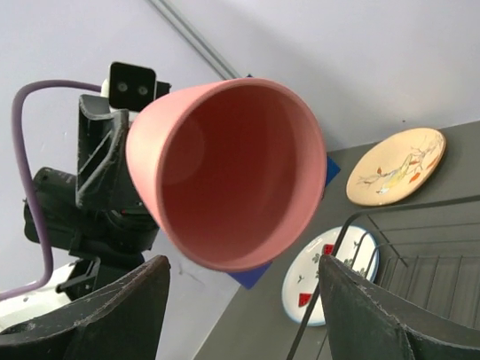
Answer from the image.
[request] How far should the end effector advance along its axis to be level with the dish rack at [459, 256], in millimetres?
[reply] 180 mm.
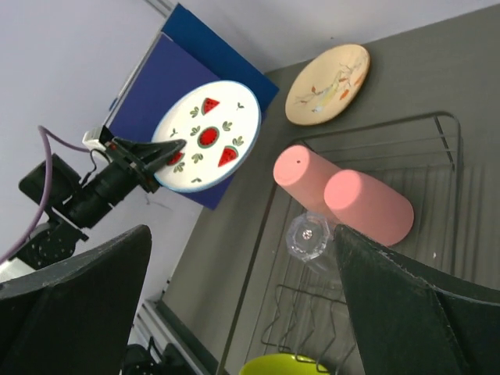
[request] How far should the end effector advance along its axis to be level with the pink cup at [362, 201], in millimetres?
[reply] 132 mm.
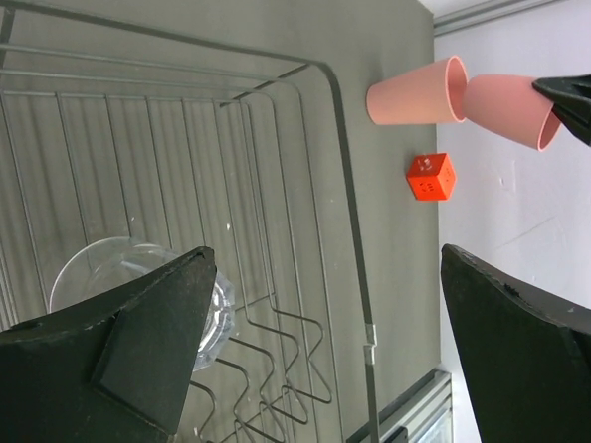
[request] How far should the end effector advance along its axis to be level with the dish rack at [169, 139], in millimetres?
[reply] 173 mm.
